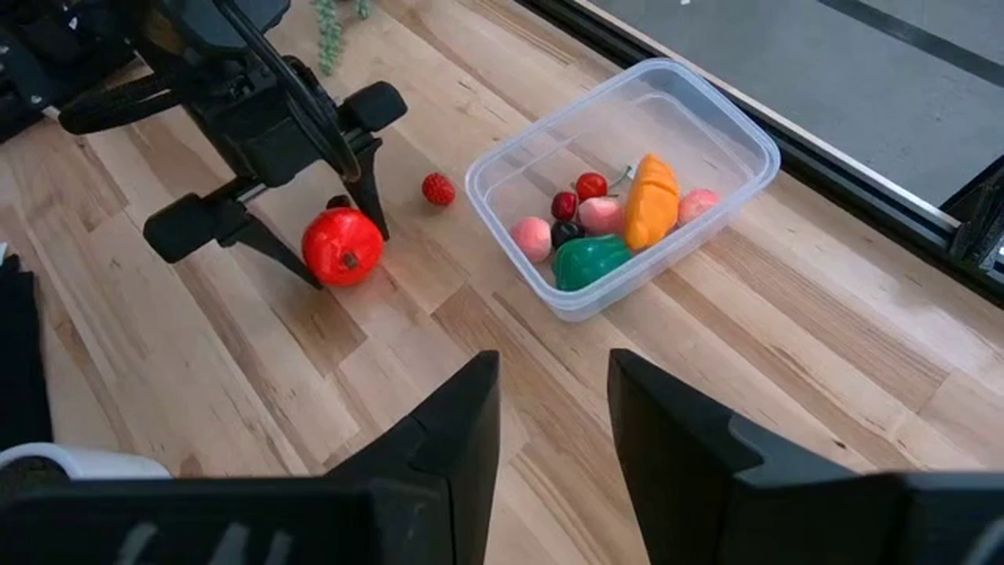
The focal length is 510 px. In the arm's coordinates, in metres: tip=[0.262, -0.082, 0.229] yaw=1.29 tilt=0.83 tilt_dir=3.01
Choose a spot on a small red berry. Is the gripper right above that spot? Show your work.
Small red berry: pixel (436, 187)
Where the gripper would land: (588, 478)
Offset right in the picture ≈ -0.108 m
Offset up in the picture ≈ 0.218 m
Picture right, in the arm's axes = (cos(yaw), sin(yaw)) = (cos(1.29), sin(1.29)) = (0.277, 0.961)
Picture up, in the arm's axes = (-sin(yaw), cos(yaw)) = (-0.961, 0.277)
Move = offset right × picture right + offset up × picture up = -0.108 × (0.277, 0.961) + 0.218 × (-0.961, 0.277) = (-0.239, -0.043) m
New position = tip + move = (0.262, -0.082) + (-0.239, -0.043) = (0.023, -0.125) m
Distance to move = √((-0.239)² + (-0.043)²) = 0.243 m
Lined up (within 0.02 m)? 0.243 ≥ 0.02, so no
